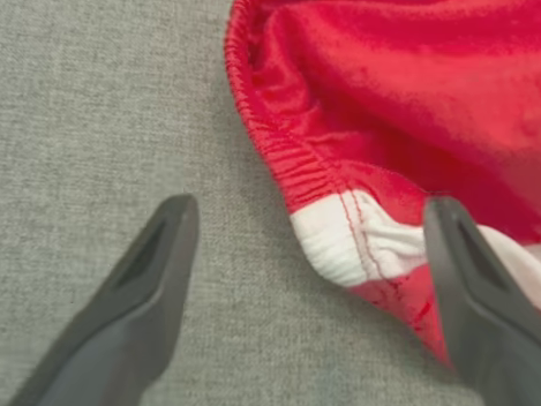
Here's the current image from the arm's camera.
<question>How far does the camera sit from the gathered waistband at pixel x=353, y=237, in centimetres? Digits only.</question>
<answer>13.7</answer>
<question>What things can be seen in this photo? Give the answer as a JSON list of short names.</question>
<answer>["red and white garment", "grey woven surface", "left gripper finger", "right gripper finger"]</answer>
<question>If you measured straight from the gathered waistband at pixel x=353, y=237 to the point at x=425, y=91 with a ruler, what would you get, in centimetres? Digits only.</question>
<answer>4.4</answer>
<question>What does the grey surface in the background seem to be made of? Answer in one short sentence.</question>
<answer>It seems to be made of woven fabric.</answer>
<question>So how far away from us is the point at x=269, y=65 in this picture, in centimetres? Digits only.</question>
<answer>16.7</answer>
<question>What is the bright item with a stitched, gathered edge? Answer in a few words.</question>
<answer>A piece of clothing</answer>
